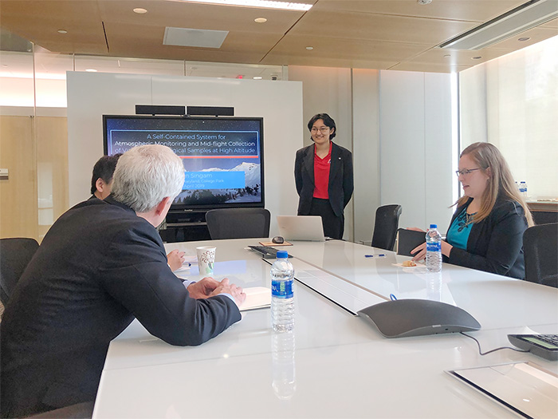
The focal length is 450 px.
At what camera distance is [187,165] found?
5336 millimetres

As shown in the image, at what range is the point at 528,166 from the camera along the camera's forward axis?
19.5 feet

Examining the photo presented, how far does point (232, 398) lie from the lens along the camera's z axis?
2.56 ft

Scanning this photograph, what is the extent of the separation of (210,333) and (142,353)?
0.16m

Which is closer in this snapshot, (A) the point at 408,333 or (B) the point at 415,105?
(A) the point at 408,333

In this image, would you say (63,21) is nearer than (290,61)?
Yes

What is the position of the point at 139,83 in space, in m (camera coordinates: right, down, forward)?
(-1.63, -1.48, 5.27)

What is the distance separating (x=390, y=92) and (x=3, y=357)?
667 cm

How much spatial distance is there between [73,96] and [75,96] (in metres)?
0.02

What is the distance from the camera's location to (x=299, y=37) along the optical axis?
496 centimetres

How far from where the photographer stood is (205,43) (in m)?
5.08

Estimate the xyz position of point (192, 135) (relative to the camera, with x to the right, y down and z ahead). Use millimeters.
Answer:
(-1031, -883, 5344)

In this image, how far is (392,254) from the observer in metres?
2.43

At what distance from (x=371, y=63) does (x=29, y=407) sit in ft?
19.4

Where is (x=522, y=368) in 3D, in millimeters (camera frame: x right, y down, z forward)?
(469, 305, 863)

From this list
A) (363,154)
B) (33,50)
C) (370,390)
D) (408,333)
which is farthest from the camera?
(363,154)

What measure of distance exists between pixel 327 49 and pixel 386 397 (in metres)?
5.22

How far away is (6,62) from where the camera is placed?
5176mm

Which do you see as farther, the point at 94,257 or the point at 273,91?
the point at 273,91

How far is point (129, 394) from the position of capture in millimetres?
813

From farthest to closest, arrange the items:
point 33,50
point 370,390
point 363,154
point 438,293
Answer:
point 363,154 → point 33,50 → point 438,293 → point 370,390

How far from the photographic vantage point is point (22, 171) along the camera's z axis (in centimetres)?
528

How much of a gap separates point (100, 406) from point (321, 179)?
3780 millimetres
